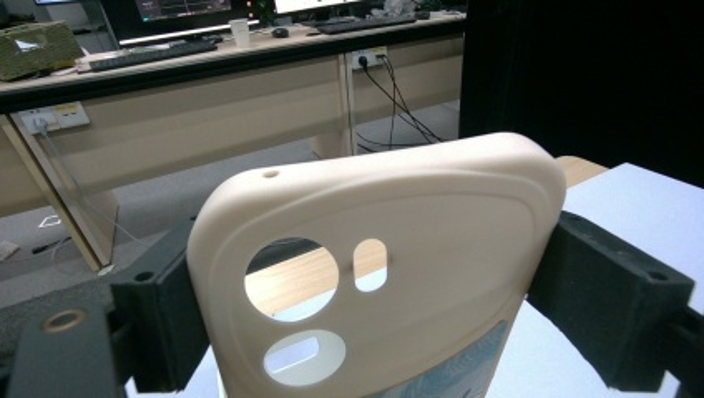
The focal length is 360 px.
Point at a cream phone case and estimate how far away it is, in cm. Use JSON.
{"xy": [455, 203], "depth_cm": 7.3}
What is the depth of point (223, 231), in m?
0.065
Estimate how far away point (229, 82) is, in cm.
141.0
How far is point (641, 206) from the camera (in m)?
0.485
